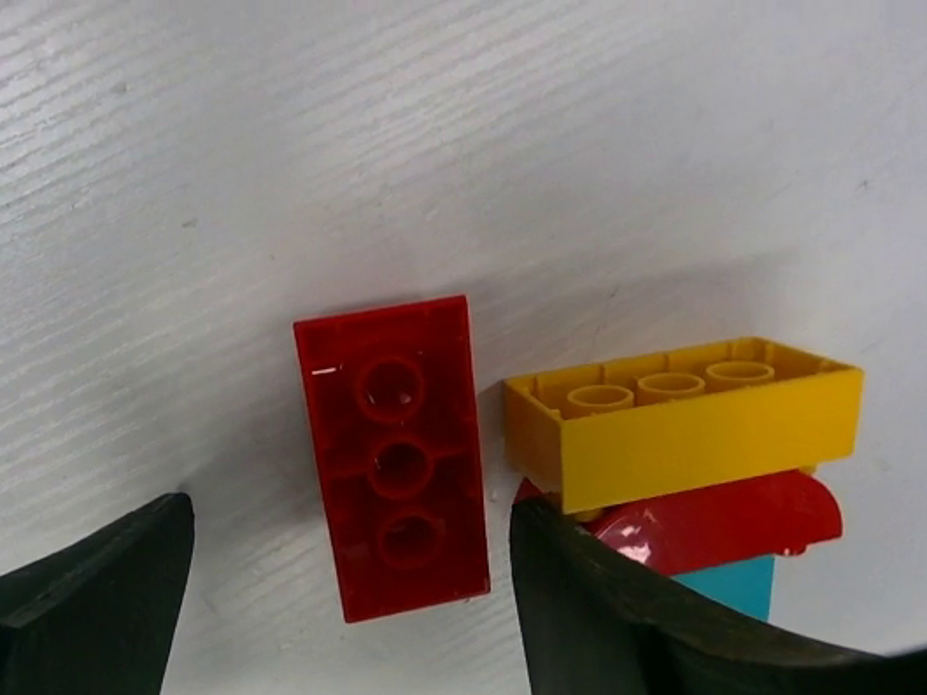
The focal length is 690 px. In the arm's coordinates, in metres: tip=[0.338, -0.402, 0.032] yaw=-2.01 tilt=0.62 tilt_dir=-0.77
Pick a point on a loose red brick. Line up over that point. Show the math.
Loose red brick: at (395, 459)
Where the gripper would land: (346, 508)
Error right in the image ≈ 0.008 m
Error up in the image ≈ 0.016 m
Image right, in the arm's axes = (cos(yaw), sin(yaw)) = (cos(-2.01), sin(-2.01)) = (-0.425, -0.905)
Image up, in the arm's axes = (-sin(yaw), cos(yaw)) = (0.905, -0.425)
Move = error right × image right + error up × image up = 0.008 × (-0.425, -0.905) + 0.016 × (0.905, -0.425) = (0.011, -0.014) m
New position = tip + move = (0.338, -0.402) + (0.011, -0.014) = (0.349, -0.416) m
Length of the move = √(0.011² + (-0.014)²) = 0.018 m
Lined up already (within 0.02 m)? 0.018 < 0.02, so yes
